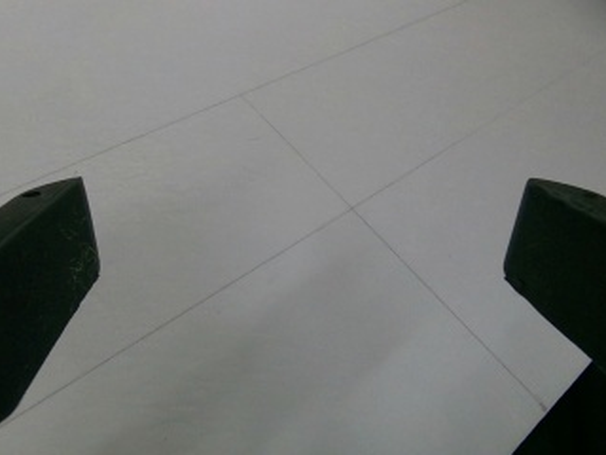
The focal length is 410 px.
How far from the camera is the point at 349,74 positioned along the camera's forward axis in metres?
0.25

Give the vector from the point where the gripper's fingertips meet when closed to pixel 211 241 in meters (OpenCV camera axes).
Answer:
(-0.037, 0.011, 0.067)

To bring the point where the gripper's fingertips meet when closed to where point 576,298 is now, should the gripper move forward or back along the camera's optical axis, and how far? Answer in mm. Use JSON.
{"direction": "back", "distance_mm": 33}

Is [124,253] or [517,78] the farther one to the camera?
[517,78]

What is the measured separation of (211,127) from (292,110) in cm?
4.6

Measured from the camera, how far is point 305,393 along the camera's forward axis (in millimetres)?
147

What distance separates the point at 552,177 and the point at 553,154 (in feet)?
0.06

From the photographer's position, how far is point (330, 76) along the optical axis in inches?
9.65

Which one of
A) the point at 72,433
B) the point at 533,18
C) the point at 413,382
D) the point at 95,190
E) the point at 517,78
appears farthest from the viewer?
the point at 533,18

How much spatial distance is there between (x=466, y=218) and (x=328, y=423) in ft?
0.38

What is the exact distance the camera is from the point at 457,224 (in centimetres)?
19.9

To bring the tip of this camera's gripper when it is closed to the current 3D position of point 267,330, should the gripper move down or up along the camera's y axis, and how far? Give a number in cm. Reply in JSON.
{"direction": "down", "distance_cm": 4.4}

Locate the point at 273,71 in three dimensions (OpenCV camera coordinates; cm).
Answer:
(-1.8, -9.2, 24.2)

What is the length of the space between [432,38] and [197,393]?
0.854 feet

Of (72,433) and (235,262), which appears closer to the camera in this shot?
(72,433)

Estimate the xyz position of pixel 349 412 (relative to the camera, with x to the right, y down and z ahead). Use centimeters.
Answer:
(1.6, 6.5, 14.6)

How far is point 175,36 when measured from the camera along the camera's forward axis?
9.76 inches

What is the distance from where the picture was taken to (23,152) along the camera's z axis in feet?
0.61

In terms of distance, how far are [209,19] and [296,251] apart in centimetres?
17.6

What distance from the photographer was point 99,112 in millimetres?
206

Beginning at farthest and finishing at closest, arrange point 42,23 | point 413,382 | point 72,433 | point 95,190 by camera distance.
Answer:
point 42,23, point 95,190, point 413,382, point 72,433

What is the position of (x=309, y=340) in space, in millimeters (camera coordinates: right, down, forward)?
(2, 43, 158)

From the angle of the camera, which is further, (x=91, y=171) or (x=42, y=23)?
(x=42, y=23)

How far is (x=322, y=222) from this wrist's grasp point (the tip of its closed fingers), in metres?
0.08

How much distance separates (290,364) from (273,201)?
7.4 centimetres

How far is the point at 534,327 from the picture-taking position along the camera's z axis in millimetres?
175

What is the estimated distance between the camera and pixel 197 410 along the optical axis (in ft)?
0.45
